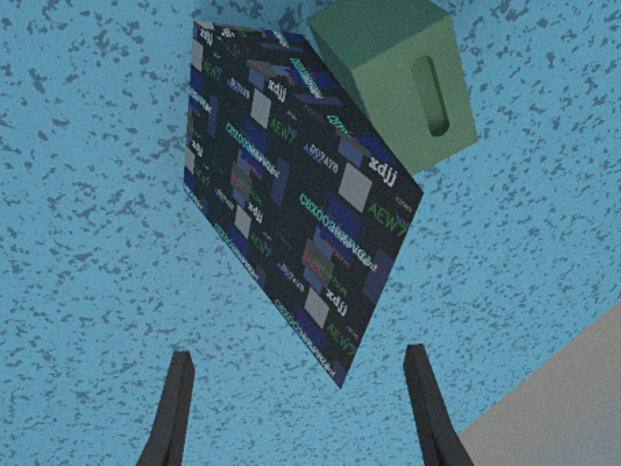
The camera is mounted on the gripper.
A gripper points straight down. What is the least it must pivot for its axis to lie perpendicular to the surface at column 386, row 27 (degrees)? 90 deg
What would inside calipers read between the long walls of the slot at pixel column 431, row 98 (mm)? 9 millimetres
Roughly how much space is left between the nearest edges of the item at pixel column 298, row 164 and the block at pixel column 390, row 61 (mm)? 5 millimetres
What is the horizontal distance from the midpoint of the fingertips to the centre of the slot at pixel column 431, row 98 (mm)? 87 millimetres
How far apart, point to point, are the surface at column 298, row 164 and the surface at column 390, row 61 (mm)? 56 millimetres
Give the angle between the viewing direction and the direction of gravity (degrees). 42 deg
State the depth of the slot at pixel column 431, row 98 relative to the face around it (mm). 6 millimetres
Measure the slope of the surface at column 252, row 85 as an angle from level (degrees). 69 deg
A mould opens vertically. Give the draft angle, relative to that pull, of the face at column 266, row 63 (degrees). 0 deg
